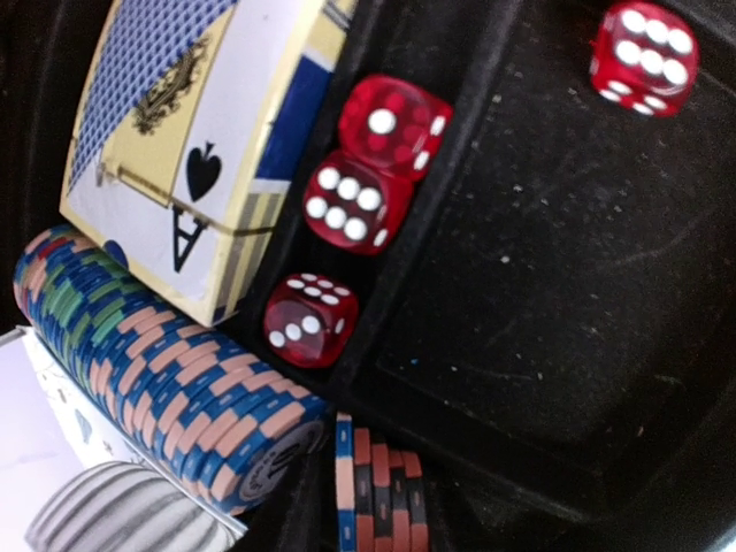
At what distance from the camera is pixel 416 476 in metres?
0.076

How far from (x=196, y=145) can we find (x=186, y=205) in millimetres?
12

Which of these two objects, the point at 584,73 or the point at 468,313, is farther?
the point at 468,313

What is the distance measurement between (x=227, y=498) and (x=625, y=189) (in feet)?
0.339

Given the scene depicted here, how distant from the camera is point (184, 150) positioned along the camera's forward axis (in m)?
0.071

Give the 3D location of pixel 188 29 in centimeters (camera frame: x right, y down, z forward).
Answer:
(-3.7, -5.1, 6.6)

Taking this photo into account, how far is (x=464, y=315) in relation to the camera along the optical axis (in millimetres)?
82

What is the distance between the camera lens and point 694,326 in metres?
0.064

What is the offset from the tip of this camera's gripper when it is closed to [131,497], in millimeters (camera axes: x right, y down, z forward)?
(-91, 37, 23)

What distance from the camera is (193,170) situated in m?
0.071

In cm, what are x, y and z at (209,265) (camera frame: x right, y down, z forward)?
(-3.1, -0.1, 7.4)

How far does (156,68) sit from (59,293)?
6.4 cm

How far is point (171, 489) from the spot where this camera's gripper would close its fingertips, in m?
0.099

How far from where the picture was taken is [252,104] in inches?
2.57

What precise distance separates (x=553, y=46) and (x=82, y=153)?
0.373 feet

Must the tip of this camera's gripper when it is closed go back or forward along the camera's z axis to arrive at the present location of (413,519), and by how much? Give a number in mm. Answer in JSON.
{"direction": "back", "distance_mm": 31}

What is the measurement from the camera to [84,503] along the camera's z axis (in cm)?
10.6

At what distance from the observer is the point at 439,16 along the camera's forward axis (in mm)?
67

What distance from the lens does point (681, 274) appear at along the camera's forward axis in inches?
2.48

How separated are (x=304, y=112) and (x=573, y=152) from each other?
53mm

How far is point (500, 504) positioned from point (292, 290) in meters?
0.077

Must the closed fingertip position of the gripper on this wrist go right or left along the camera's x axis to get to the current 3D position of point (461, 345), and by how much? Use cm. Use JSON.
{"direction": "right", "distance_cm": 2.1}

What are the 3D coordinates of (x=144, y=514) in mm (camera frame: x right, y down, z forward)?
(-84, 92, 113)
